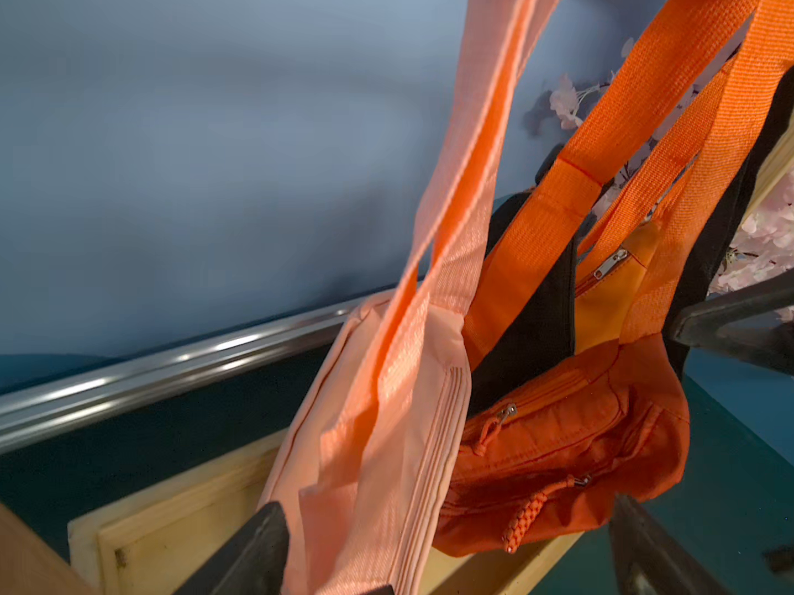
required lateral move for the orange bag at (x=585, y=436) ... right
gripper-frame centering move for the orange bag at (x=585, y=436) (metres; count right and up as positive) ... [0.11, -0.14]
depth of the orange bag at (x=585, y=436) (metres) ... 0.29
